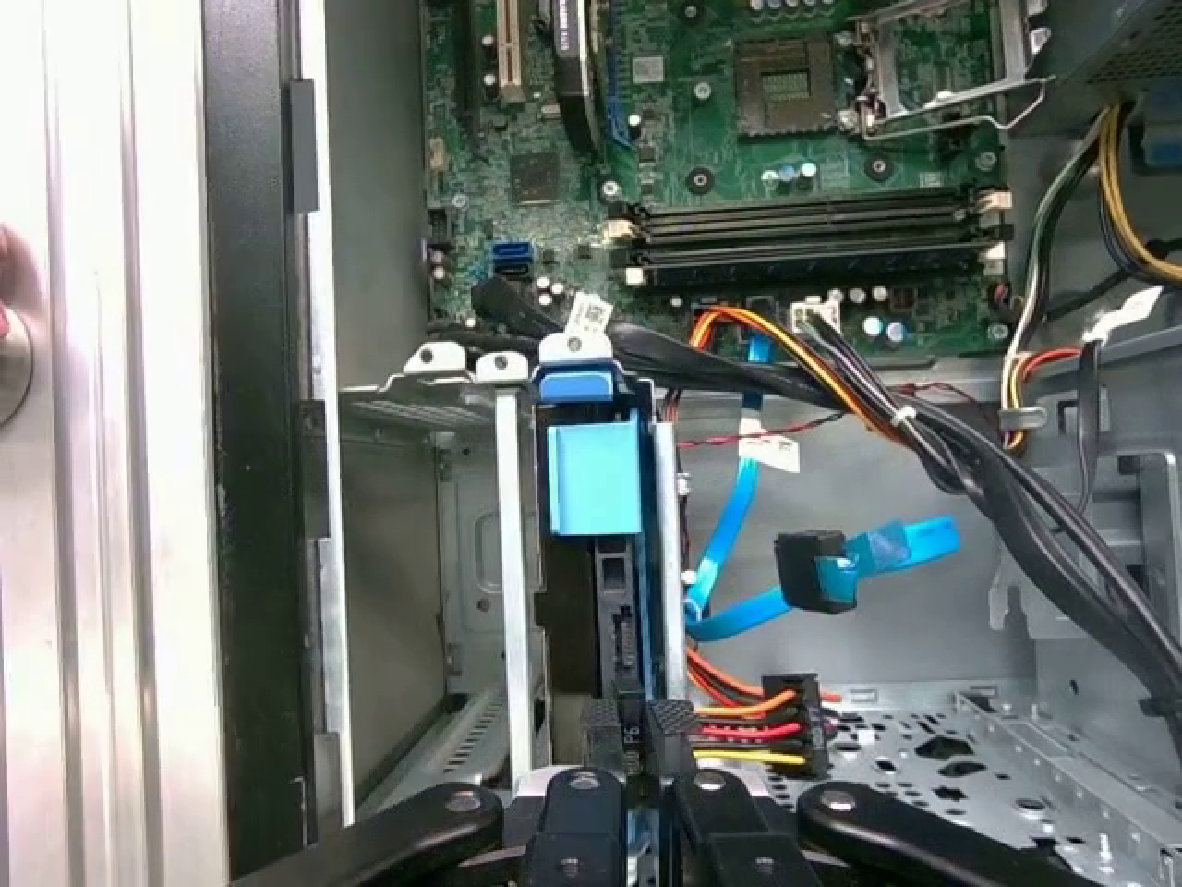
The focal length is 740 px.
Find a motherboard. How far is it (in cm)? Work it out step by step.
Location: (671, 157)
Edge pixels: (429, 179), (1003, 179)
Size in pixels = 1003 - 429 = 574 px
True size ≈ 24.4 cm
Distance = focal length * true size / size in pixels = 740 * 24.4 / 574 = 31.5 cm
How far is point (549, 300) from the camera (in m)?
0.308
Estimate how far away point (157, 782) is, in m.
0.349
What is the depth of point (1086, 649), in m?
0.266
